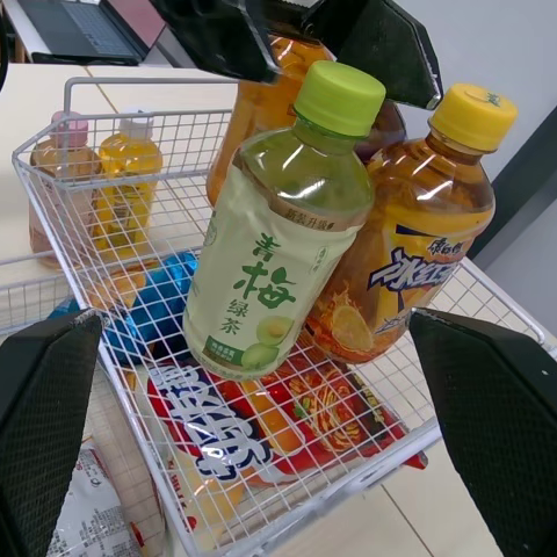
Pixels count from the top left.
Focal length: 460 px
If this image were projected onto a thin screen and watched from in front of the screen, would the yellow-capped orange bottle at (413, 255) appear to the right or left of the green bottle at (275, 248)?
right
Hit the yellow-capped orange bottle at (413, 255) from its left side, as seen in the image: would it move toward the picture's middle?
no
